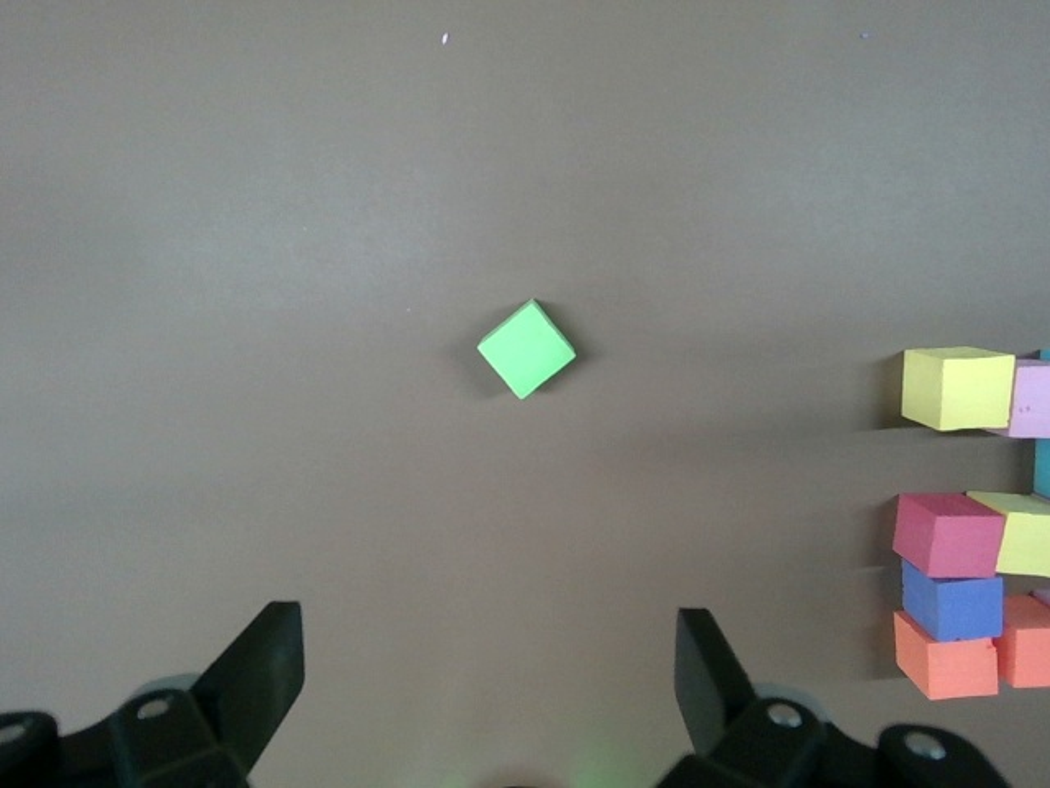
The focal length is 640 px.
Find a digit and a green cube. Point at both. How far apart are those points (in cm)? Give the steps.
Digit: pixel (957, 386), depth ≈ 53.1 cm
Green cube: pixel (527, 348), depth ≈ 53.9 cm
Gap in the image plane ≈ 36.3 cm
Depth gap = 53.9 − 53.1 = 0.8 cm
Total distance = √(gap in the image plane² + depth gap²) = √(36.3² + 0.8²) = 36.3 cm
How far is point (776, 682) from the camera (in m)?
0.659
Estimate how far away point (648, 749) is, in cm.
67.6
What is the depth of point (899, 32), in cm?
54.3
